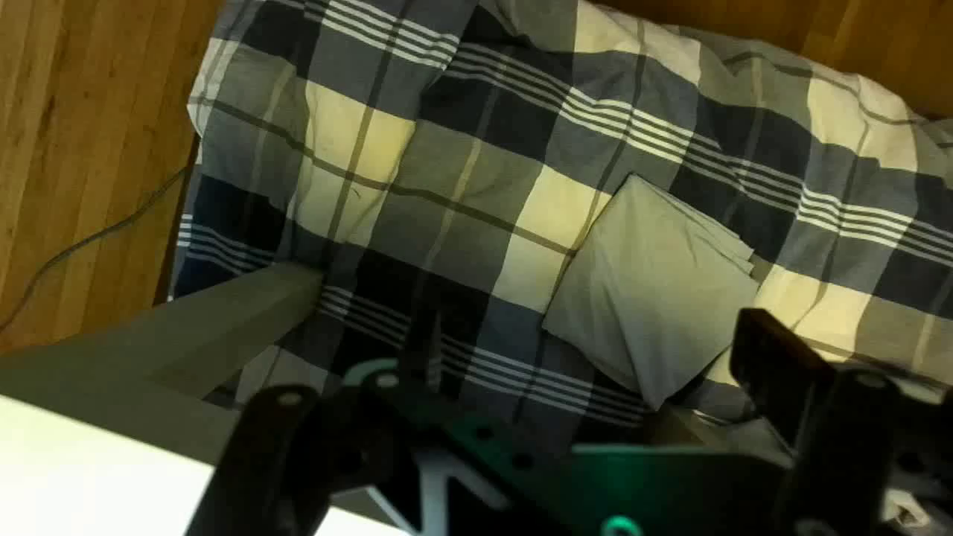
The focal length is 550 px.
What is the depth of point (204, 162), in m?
0.54
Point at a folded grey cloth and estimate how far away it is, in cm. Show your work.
Location: (654, 290)
Edge pixels: (601, 371), (706, 218)
Span in pixels = √((706 - 601)² + (371 - 218)²) = 186 px
Real span ≈ 19.7 cm
Depth = focal length · real span / span in pixels = 550 · 19.7 / 186 = 58.3 cm
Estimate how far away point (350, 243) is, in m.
0.58
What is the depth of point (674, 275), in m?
0.58
